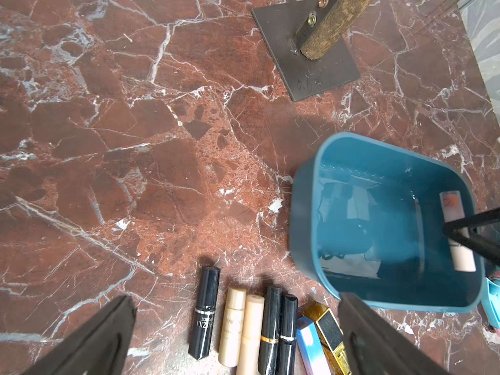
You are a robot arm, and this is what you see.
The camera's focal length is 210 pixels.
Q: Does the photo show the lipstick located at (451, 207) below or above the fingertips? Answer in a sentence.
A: The lipstick located at (451, 207) appears above the fingertips in the photo.
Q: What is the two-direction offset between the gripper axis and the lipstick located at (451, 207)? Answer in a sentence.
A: Move the gripper 277 millimetres to the right and 55 millimetres down.
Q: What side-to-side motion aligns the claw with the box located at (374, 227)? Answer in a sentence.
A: That's 199 millimetres to the right.
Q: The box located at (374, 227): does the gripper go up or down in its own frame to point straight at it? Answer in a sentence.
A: For pointing at the box located at (374, 227), the required vertical shift in the tool frame is down.
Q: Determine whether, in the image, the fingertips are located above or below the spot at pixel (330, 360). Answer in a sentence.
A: The fingertips appear above the spot at pixel (330, 360) in the image.
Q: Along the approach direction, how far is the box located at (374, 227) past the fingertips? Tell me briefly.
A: Approximately 179 millimetres.
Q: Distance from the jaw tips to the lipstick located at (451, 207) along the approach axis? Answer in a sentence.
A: I'd say 165 millimetres.
